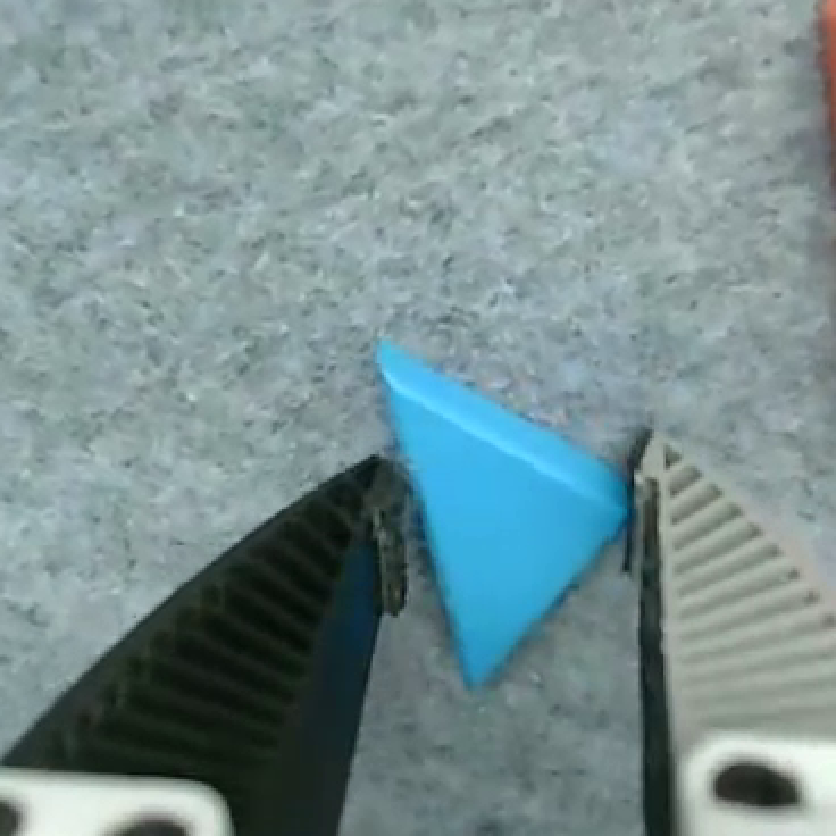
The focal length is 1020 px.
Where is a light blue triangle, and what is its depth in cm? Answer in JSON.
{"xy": [521, 507], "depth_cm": 11.8}
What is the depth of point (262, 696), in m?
0.09
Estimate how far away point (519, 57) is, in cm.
10.7
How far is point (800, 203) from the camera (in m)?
0.11
